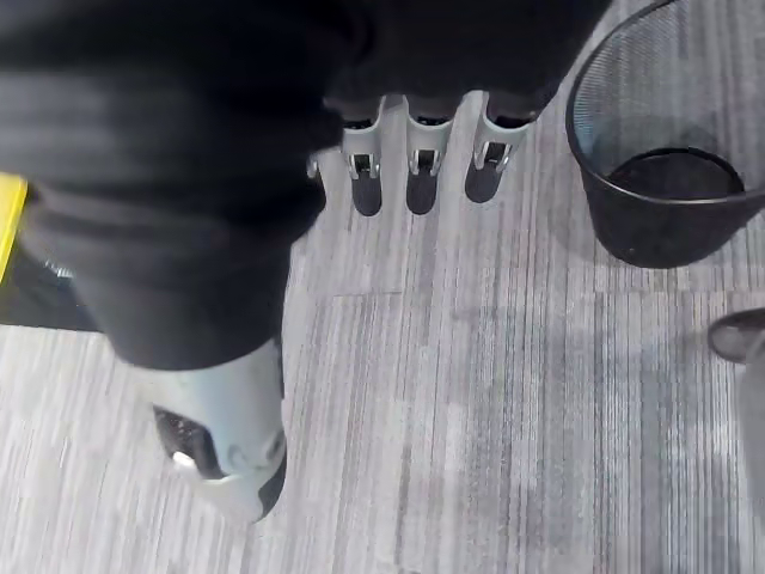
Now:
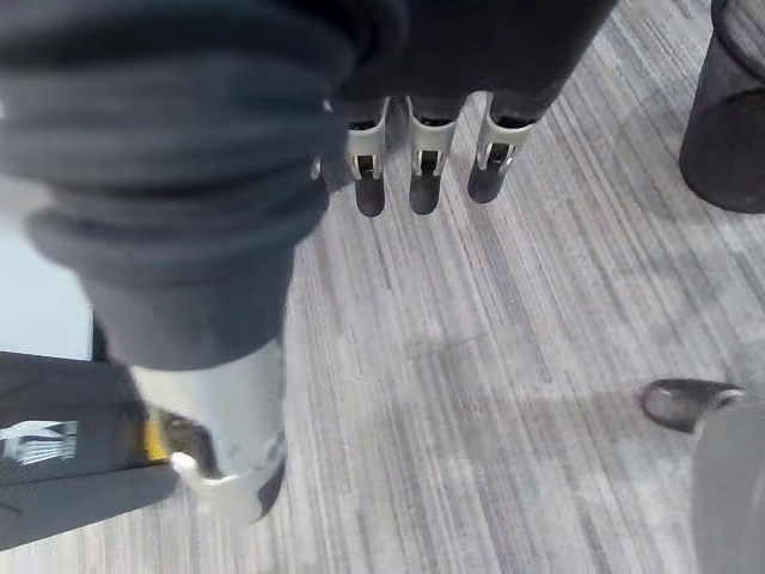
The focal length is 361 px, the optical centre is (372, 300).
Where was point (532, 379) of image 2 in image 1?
[415, 338]
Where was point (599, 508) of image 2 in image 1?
[416, 438]
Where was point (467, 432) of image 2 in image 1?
[358, 360]
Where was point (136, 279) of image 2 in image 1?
on the gripper
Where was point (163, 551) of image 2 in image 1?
hidden
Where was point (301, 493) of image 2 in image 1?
hidden
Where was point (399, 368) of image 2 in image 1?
[333, 300]
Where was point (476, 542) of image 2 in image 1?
[334, 433]
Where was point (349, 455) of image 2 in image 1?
hidden
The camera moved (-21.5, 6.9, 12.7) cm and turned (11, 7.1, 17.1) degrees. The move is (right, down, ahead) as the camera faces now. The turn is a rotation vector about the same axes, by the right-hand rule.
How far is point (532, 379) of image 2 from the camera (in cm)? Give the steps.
Same point in image 1: (415, 338)
Lens distortion: small
Without the rotation = (415, 338) rotated by (-11, -7.1, -17.1) degrees = (391, 400)
Parallax in x = 391 - 532 = -141 px
Pixels from centre = 391 - 372 = 19 px
Depth = (focal length * move right - pixels from centre * move ahead) / parallax = (361 * (-21.5) - 19 * 12.7) / (-141) = (-7761.5 - 241.3) / (-141) = -8002.8 / (-141) = 56.8 cm
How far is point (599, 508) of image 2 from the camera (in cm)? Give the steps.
Same point in image 1: (416, 438)
Lens distortion: small
Without the rotation = (416, 438) rotated by (-11, -7.1, -17.1) degrees = (426, 506)
Parallax in x = 426 - 599 = -173 px
Pixels from centre = 426 - 372 = 54 px
Depth = (focal length * move right - pixels from centre * move ahead) / parallax = (361 * (-21.5) - 54 * 12.7) / (-173) = (-7761.5 - 685.8) / (-173) = -8447.3 / (-173) = 48.8 cm
